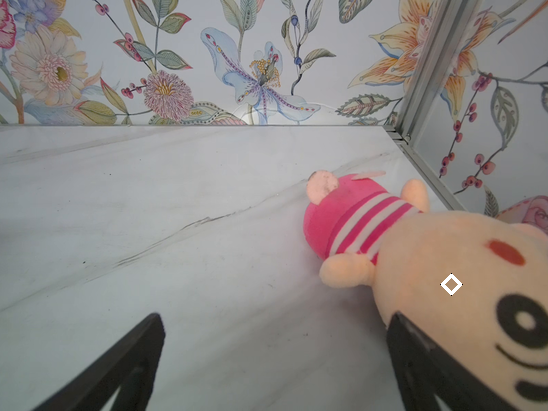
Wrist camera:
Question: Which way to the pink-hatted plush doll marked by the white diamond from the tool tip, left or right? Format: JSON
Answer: {"value": "right"}

